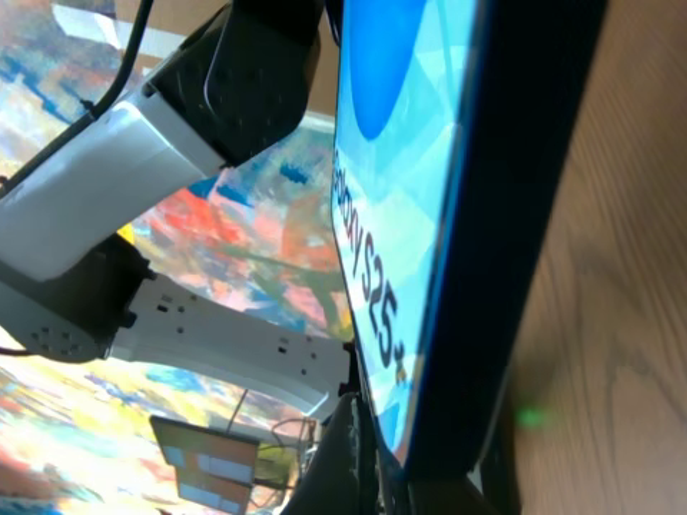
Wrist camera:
The distance from the camera to the spot at <578, 381> comes out to 13.7 inches.
The extra depth of the spot at <179, 484> over the spot at <633, 372> is 71.9 inches.
Between the spot at <183, 85> and the spot at <209, 291>, the greater distance from the camera belongs to the spot at <209, 291>.
The Euclidean distance from the spot at <22, 278> to the spot at <209, 291> measures 39.4 inches.
Between the spot at <633, 372> and the spot at <179, 484>, the distance is 88.8 inches.
Measured from the camera, the spot at <22, 278> is 12.7 inches away.
As far as I can tell, the spot at <637, 46> is 14.3 inches from the camera.
